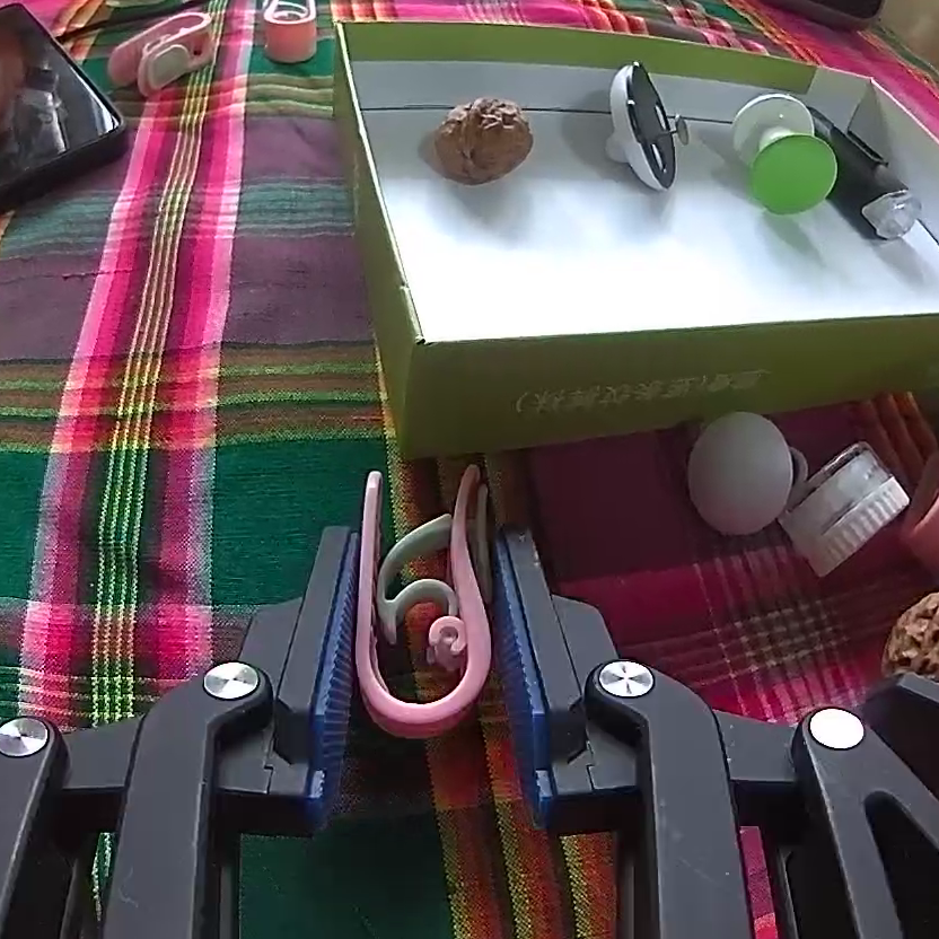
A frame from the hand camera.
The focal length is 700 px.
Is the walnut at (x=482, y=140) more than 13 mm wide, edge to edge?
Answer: Yes
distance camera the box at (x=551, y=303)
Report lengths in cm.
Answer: 17.9 cm
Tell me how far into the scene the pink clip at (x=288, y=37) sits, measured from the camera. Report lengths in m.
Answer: 0.246 m
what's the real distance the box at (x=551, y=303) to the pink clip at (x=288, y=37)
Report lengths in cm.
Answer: 15.7 cm
